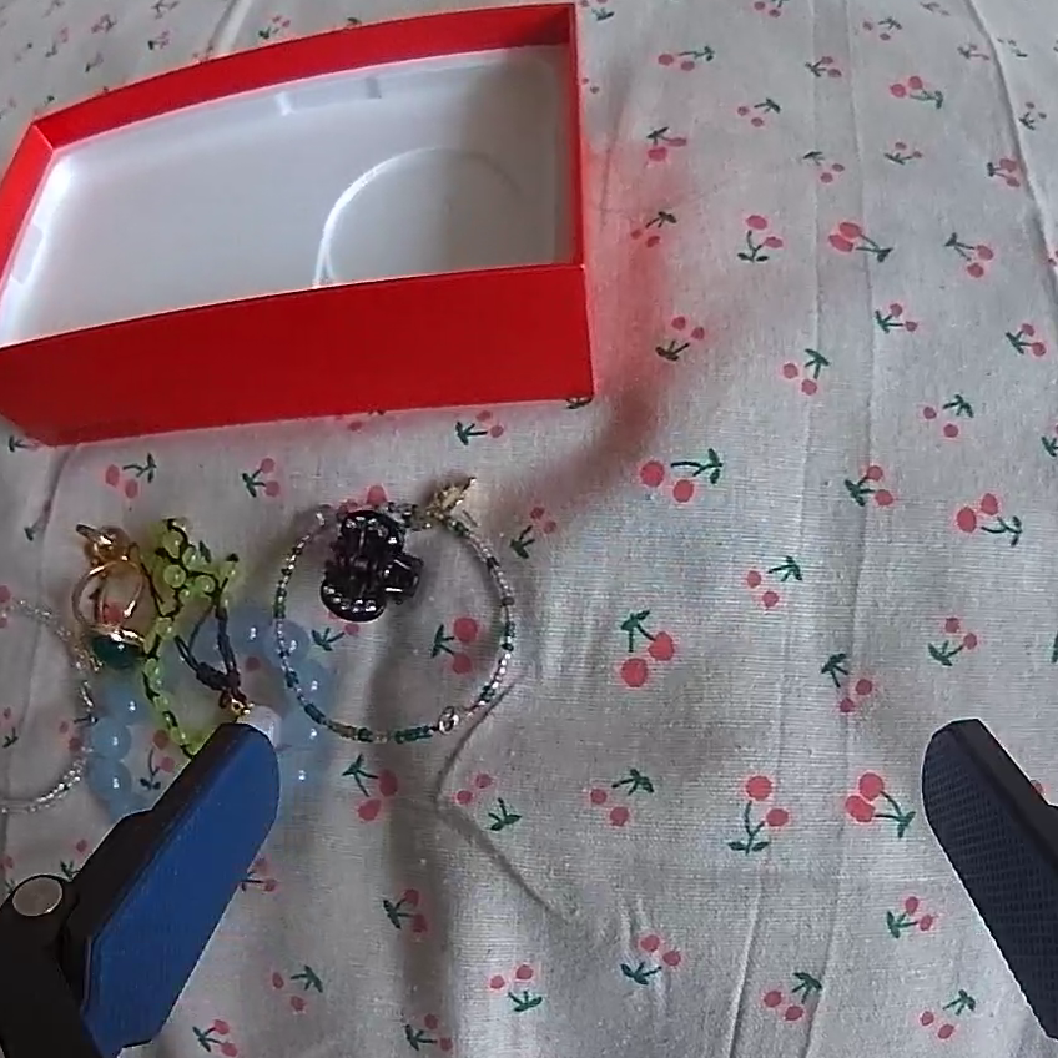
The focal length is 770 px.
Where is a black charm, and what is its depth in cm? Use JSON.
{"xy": [371, 569], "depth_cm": 17.7}
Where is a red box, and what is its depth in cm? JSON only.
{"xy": [135, 287], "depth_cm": 17.4}
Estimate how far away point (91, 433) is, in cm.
19.1
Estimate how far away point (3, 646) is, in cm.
17.9
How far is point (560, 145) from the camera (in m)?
0.173
